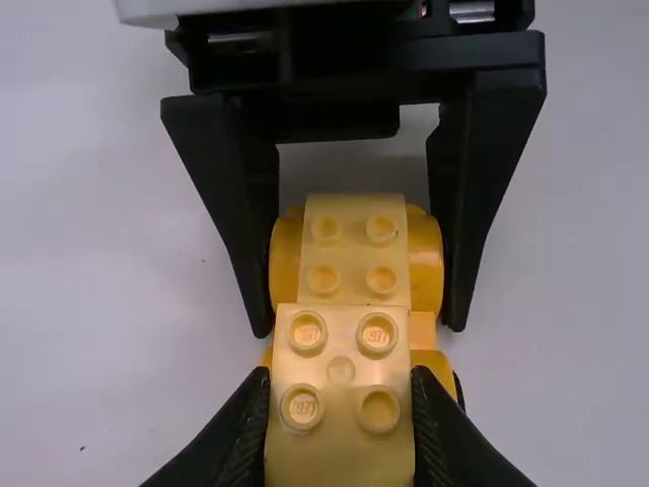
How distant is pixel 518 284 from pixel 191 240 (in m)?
0.133

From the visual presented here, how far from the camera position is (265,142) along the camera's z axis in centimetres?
13.5

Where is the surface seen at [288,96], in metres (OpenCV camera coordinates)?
(-0.013, -0.044, 0.116)

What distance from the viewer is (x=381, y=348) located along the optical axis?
8.8 centimetres

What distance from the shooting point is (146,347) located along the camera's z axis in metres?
0.146

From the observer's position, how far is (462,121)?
0.107 meters

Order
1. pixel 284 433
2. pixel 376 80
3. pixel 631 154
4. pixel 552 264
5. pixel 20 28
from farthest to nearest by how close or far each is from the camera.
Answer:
pixel 20 28 > pixel 631 154 > pixel 552 264 > pixel 376 80 > pixel 284 433

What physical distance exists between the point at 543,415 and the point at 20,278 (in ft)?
0.675

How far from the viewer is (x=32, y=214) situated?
178 millimetres

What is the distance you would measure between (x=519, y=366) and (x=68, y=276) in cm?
17.8

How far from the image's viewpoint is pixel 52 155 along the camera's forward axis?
0.194 m

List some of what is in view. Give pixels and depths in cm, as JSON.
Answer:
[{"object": "pale yellow block", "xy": [344, 446], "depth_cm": 8.2}]

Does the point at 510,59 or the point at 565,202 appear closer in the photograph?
the point at 510,59

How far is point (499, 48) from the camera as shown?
0.098m

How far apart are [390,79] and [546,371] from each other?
4.30 inches

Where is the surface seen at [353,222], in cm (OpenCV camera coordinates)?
(0.6, -0.7, 11.7)

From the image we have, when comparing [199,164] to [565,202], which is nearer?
[199,164]

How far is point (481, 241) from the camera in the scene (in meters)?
0.118
